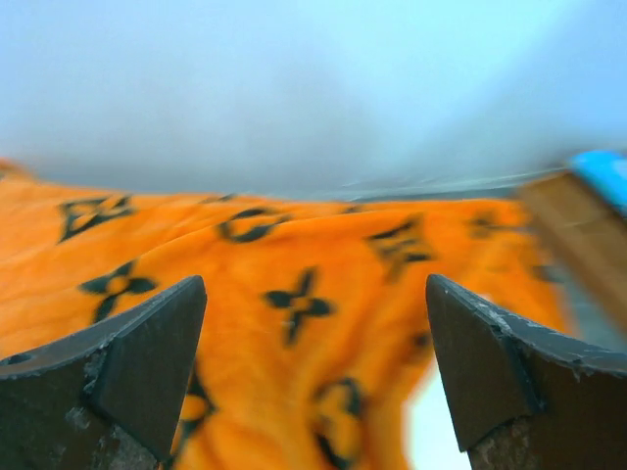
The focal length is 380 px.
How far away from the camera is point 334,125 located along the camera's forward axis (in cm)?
48.7

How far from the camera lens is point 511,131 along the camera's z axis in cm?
54.4

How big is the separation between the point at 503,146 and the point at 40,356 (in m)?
0.608

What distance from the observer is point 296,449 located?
0.213 m

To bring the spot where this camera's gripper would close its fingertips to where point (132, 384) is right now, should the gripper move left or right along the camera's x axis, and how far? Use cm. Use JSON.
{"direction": "left", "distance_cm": 4.4}

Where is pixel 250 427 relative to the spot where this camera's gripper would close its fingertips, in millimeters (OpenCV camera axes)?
(-37, 91, 68)

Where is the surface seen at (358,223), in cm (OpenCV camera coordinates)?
(3.3, -0.9, 32.6)

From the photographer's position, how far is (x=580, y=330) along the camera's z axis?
48.2cm

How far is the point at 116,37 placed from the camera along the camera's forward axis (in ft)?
1.211

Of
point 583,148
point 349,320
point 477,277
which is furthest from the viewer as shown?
point 583,148

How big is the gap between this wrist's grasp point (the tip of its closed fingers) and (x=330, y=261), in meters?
0.147

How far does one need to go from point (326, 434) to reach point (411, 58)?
1.283 ft

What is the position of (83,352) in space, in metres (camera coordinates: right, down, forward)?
(-0.050, 0.025, 0.080)

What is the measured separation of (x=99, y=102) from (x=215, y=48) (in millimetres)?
147

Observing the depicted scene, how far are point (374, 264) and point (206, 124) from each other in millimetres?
286

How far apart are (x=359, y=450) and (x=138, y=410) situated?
16.0 cm

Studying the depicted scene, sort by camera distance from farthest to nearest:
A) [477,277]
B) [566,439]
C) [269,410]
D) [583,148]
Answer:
[583,148] > [477,277] > [269,410] > [566,439]

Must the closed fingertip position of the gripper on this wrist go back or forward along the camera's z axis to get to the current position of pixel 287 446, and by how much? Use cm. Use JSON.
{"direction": "forward", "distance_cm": 6.4}

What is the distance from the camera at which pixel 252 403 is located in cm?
22.5

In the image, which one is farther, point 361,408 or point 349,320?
point 349,320

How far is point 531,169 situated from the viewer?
0.617m

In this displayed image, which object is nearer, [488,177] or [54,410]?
[54,410]

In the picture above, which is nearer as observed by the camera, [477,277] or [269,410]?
[269,410]

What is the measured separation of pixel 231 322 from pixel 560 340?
0.203 m

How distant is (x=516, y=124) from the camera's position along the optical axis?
535mm

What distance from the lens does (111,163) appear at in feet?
1.594

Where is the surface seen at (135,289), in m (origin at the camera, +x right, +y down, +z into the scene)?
(-0.121, 0.036, 0.251)
